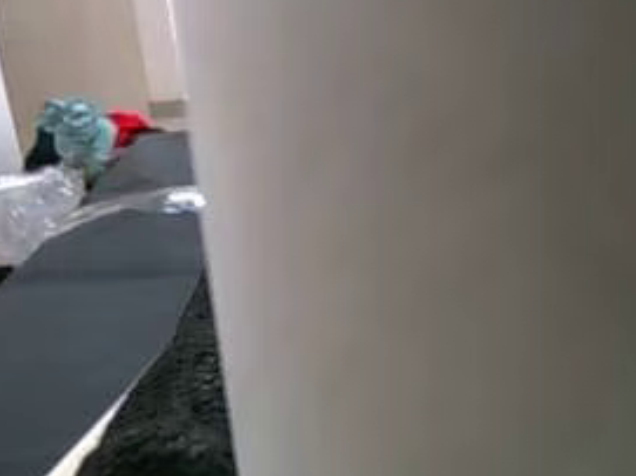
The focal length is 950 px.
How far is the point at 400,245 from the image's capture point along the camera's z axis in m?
0.056

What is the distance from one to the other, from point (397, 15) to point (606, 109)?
13 mm

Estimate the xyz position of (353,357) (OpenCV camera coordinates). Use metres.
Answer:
(0.002, 0.007, 0.061)

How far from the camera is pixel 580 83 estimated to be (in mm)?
50

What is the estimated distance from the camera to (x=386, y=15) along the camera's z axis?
5.2cm

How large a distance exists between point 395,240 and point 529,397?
0.041ft

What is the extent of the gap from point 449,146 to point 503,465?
0.068ft

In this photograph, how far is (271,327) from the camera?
65 millimetres

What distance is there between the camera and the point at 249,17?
0.187 ft

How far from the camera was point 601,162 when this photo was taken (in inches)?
2.02

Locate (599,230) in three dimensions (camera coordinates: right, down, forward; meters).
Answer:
(0.016, 0.000, 0.052)

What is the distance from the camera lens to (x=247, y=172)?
2.43 inches

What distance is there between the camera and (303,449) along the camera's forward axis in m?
0.066

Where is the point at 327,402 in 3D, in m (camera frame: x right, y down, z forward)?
(0.001, 0.011, 0.063)

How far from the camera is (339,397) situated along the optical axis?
6.2 centimetres
